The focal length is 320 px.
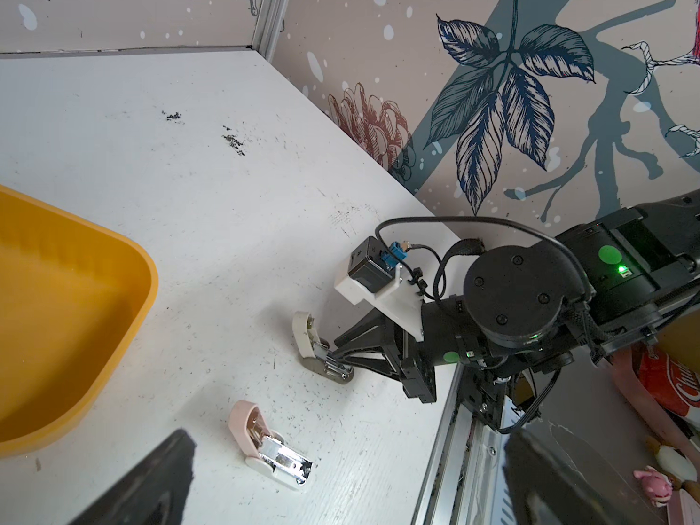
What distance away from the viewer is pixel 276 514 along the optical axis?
10.86 inches

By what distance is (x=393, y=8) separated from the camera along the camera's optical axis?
2.007 ft

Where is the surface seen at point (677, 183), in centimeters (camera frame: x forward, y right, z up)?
(53.4, 55.0, 12.4)

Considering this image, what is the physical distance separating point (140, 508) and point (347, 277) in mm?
199

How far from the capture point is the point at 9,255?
0.281 m

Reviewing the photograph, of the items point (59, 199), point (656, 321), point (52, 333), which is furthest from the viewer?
point (59, 199)

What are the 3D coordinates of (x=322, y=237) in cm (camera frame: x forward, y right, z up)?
(50.1, -4.3, 3.8)

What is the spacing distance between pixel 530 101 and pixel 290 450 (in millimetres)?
644

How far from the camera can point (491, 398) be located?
46.3cm

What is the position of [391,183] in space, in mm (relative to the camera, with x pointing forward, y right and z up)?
(701, 91, 164)

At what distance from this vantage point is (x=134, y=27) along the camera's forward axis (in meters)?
0.541

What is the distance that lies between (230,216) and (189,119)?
190mm

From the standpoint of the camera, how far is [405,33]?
0.623m

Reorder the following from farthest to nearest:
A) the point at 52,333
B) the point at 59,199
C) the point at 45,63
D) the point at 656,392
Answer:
the point at 656,392 → the point at 45,63 → the point at 59,199 → the point at 52,333

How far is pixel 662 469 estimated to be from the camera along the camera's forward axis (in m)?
0.570

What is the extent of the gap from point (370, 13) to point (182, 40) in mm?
376

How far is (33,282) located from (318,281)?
28.9 centimetres

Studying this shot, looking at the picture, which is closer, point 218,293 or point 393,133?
point 218,293

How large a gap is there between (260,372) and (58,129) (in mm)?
367

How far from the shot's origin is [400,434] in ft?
1.233

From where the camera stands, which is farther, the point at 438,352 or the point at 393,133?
the point at 393,133

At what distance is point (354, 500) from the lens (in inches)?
12.30

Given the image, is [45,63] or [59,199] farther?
[45,63]
